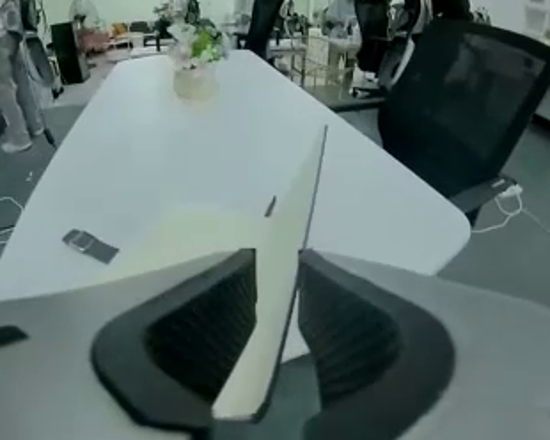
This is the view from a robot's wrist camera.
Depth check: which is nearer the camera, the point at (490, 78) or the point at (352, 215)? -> The point at (352, 215)
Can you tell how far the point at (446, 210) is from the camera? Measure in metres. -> Approximately 0.355 meters
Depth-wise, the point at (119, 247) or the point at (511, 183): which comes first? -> The point at (119, 247)
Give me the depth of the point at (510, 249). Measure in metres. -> Approximately 1.233 meters
